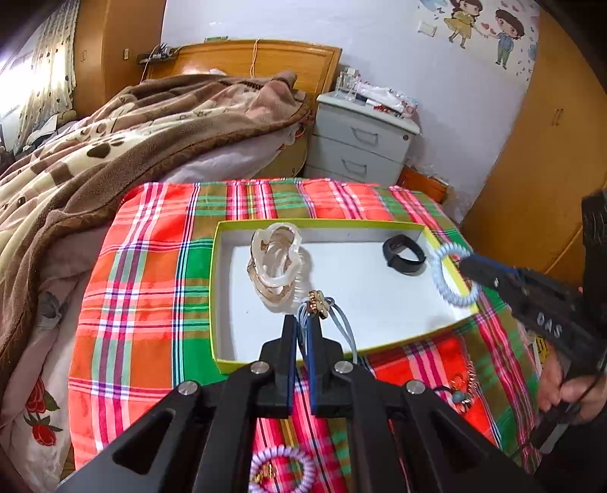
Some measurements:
Query: If you measured from the camera, how much farther would the point at (394,120) be than the point at (401,318), in cm?
Result: Estimated 48cm.
Query: Range to the point at (325,434), in cm?
Result: Roughly 15cm from the viewpoint.
Query: What distance separates the point at (173,395) from the point at (394,120), in cm?
Result: About 95cm apart.
Query: Can you tell how far the point at (173,395) is from the camera, in cm?
Result: Somewhere near 6cm.
Query: Is the separation between the point at (271,106) and the camera under 96cm?
Result: Yes.
Query: Give an estimate of the distance between the point at (315,379) and the point at (423,162). Answer in cm.
Result: ~126cm
